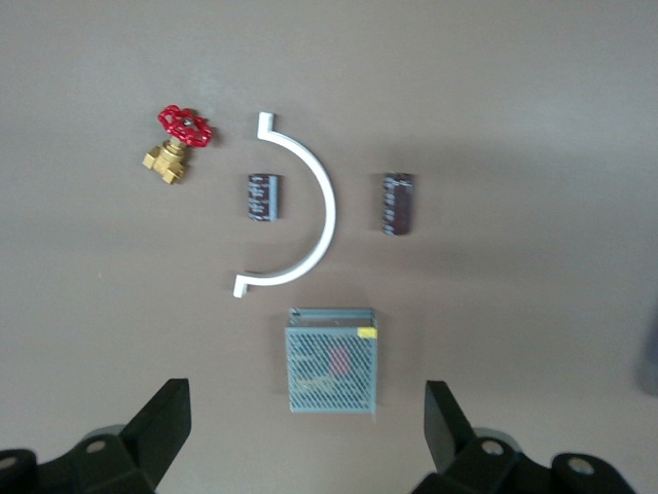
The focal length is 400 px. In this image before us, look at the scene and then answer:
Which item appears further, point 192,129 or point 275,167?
point 275,167

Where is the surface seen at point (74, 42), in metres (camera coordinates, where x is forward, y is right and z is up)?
(0.391, -0.256, 0.207)

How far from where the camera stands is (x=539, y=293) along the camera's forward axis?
453 millimetres

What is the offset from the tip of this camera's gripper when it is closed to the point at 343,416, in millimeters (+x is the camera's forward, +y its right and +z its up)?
(346, 25, -149)

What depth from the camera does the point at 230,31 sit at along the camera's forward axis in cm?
38.5

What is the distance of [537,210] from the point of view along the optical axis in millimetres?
426

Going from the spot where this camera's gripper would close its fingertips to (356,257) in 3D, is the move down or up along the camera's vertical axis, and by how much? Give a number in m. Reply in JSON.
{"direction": "up", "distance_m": 0.055}

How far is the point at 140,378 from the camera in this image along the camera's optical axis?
1.651ft

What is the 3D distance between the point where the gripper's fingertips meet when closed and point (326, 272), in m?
0.292

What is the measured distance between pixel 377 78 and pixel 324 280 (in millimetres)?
221

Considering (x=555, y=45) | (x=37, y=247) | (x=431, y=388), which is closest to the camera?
(x=431, y=388)

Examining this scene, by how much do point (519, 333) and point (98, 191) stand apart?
0.507 metres

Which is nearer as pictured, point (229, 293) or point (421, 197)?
point (421, 197)

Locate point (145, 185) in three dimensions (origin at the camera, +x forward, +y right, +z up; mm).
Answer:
(431, -203, 71)

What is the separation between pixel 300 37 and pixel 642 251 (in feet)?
1.409

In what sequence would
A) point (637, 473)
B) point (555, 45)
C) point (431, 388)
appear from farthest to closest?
point (637, 473)
point (555, 45)
point (431, 388)

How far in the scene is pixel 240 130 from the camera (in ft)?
1.351

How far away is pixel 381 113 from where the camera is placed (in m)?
0.403

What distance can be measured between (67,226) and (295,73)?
30.7 cm

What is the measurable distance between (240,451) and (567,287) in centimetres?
46.0

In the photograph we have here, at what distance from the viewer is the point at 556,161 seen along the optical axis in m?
0.410

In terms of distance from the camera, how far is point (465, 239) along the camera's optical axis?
438mm

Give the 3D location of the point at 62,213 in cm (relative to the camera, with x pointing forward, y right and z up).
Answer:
(44.3, -30.3, 4.2)

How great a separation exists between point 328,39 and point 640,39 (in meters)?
0.296

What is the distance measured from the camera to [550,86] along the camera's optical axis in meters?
0.390

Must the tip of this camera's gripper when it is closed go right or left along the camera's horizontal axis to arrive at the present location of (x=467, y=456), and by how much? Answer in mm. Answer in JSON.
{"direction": "right", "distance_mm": 45}
